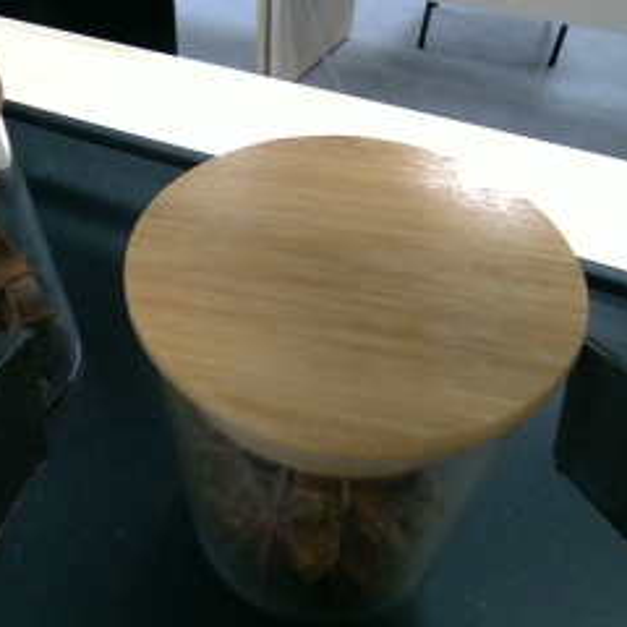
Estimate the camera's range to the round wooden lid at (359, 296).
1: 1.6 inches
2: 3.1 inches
2

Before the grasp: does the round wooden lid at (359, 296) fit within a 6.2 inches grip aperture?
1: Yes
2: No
1

